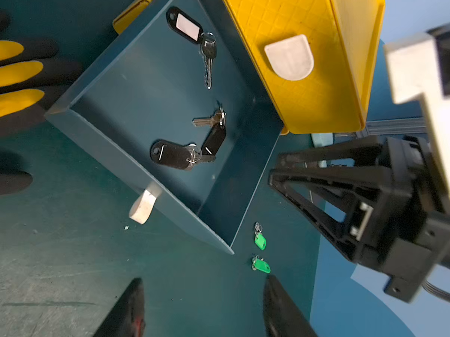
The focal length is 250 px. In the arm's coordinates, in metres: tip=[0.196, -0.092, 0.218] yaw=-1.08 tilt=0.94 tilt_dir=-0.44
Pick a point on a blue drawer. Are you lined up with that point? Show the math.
Blue drawer: at (135, 98)
Going straight down, the gripper lands at: (43, 198)
Gap right in the picture ~ 0.044 m
Gap up in the picture ~ 0.083 m
Picture right, in the arm's axes = (cos(yaw), sin(yaw)) = (cos(-1.08), sin(-1.08)) = (0.471, -0.882)
Picture up, in the arm's axes = (-sin(yaw), cos(yaw)) = (0.882, 0.471)
Move = gap right * picture right + gap up * picture up = 0.044 * (0.471, -0.882) + 0.083 * (0.882, 0.471) = (0.094, 0.000) m
Goal = tip + move = (0.196, -0.092) + (0.094, 0.000) = (0.290, -0.092) m
Distance to move = sqrt(0.094**2 + 0.000**2) = 0.094 m
Lined up (within 0.02 m)? 0.094 >= 0.02, so no
